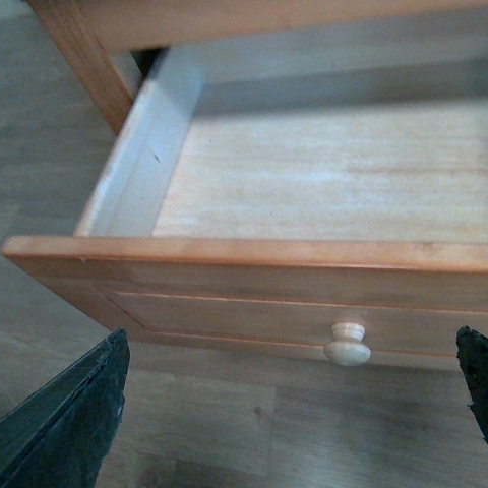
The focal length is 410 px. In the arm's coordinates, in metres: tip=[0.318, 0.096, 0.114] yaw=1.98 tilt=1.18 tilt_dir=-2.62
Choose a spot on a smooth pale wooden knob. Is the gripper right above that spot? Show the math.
Smooth pale wooden knob: pixel (348, 343)
Going straight down, the gripper lands at: (337, 457)
Error right in the picture ≈ 0.015 m
Error up in the picture ≈ 0.047 m
Picture right, in the arm's axes = (cos(yaw), sin(yaw)) = (cos(1.98), sin(1.98)) = (-0.398, 0.917)
Picture up, in the arm's axes = (-sin(yaw), cos(yaw)) = (-0.917, -0.398)
Move = error right × picture right + error up × picture up = 0.015 × (-0.398, 0.917) + 0.047 × (-0.917, -0.398) = (-0.049, -0.005) m
New position = tip + move = (0.318, 0.096) + (-0.049, -0.005) = (0.269, 0.091) m
Length of the move = √((-0.049)² + (-0.005)²) = 0.049 m
Lined up (within 0.02 m)? 0.049 ≥ 0.02, so no
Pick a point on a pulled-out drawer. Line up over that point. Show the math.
Pulled-out drawer: pixel (354, 182)
Going straight down, the gripper lands at: (337, 457)
Error right in the picture ≈ 0.037 m
Error up in the picture ≈ 0.198 m
Picture right, in the arm's axes = (cos(yaw), sin(yaw)) = (cos(1.98), sin(1.98)) = (-0.398, 0.917)
Picture up, in the arm's axes = (-sin(yaw), cos(yaw)) = (-0.917, -0.398)
Move = error right × picture right + error up × picture up = 0.037 × (-0.398, 0.917) + 0.198 × (-0.917, -0.398) = (-0.196, -0.045) m
New position = tip + move = (0.318, 0.096) + (-0.196, -0.045) = (0.122, 0.051) m
Length of the move = √((-0.196)² + (-0.045)²) = 0.201 m
Lined up already (within 0.02 m)? 0.201 ≥ 0.02, so no
